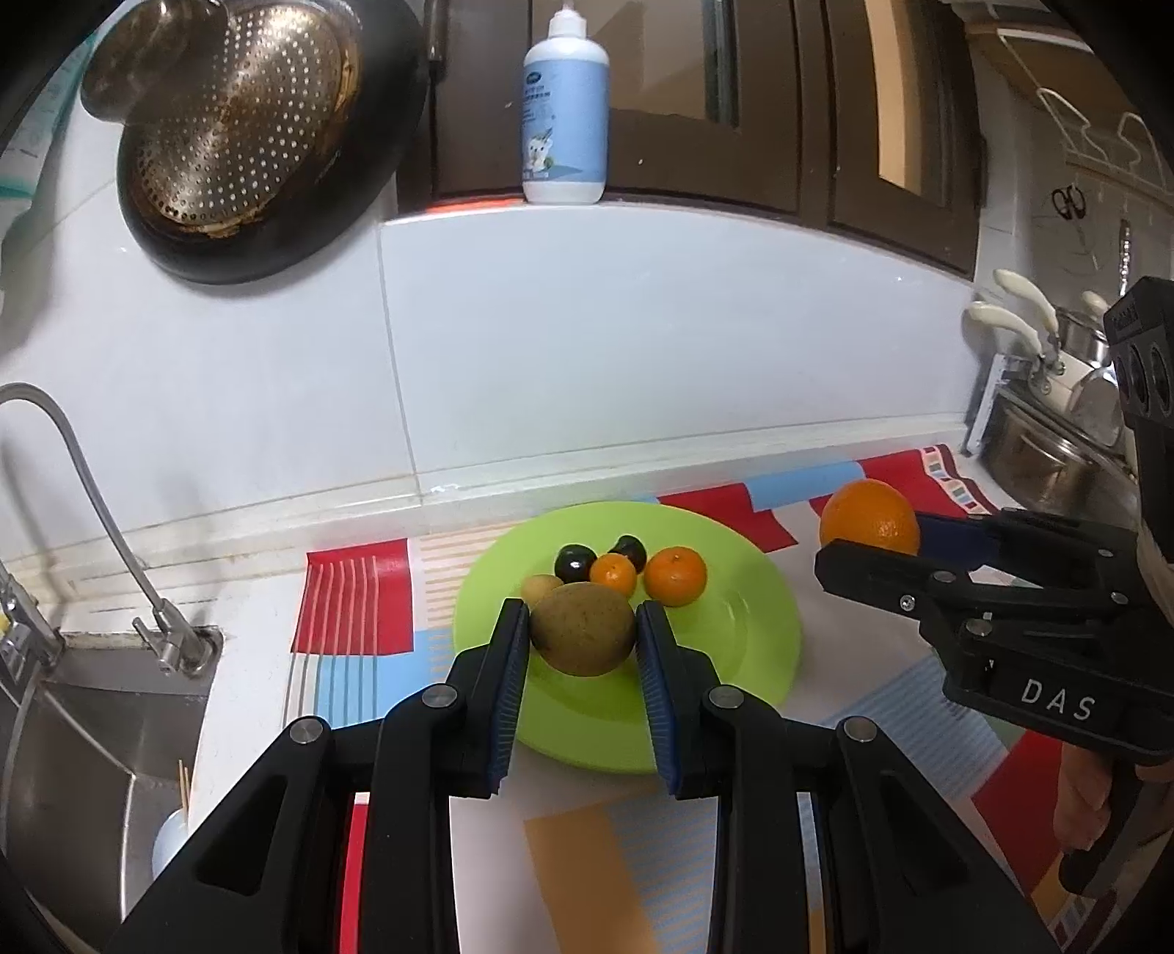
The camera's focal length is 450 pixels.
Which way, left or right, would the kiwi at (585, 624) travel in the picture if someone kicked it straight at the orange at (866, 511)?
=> right
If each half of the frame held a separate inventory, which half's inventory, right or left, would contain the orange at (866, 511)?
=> right
